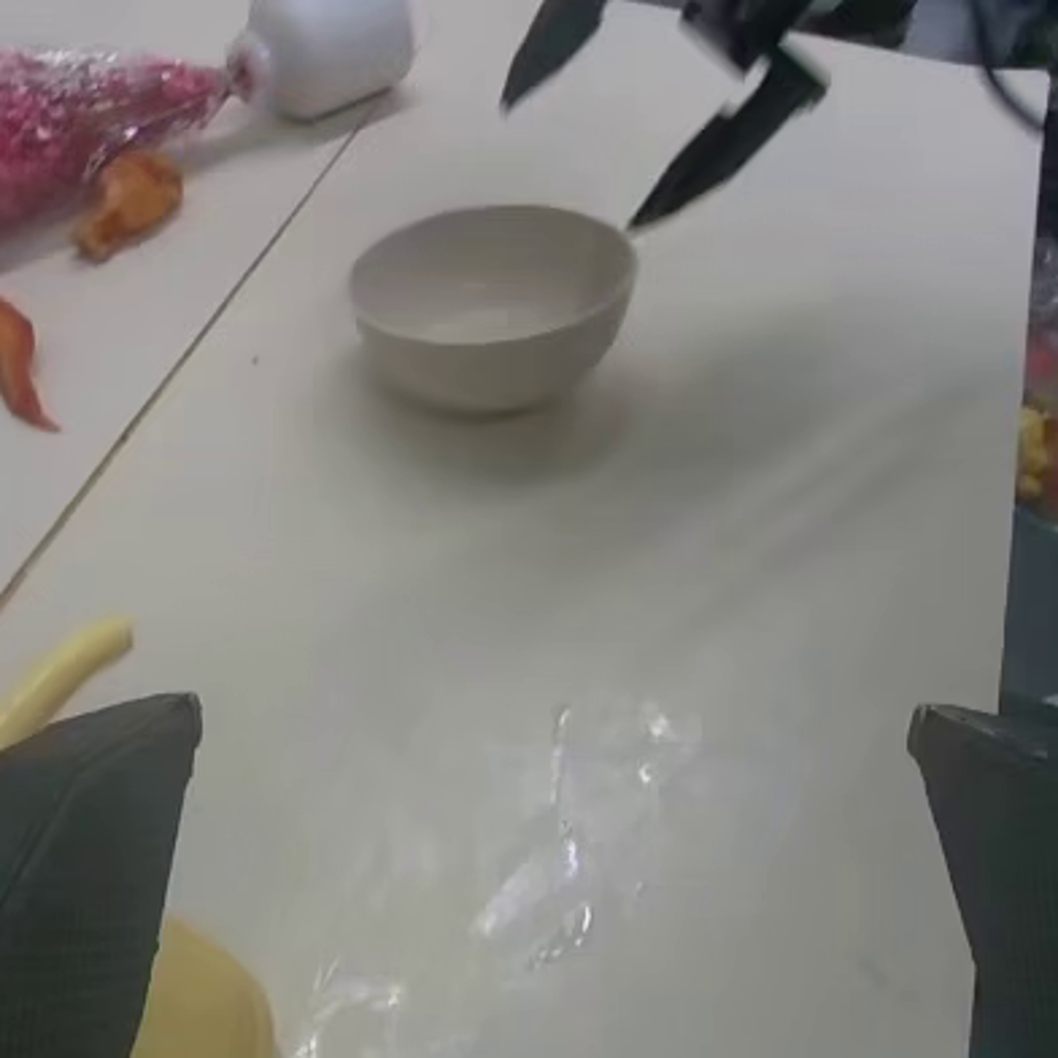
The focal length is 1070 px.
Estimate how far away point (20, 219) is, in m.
0.530
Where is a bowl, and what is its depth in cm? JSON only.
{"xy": [470, 349], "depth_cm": 39.7}
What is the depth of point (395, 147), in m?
0.597
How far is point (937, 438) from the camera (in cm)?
43.6
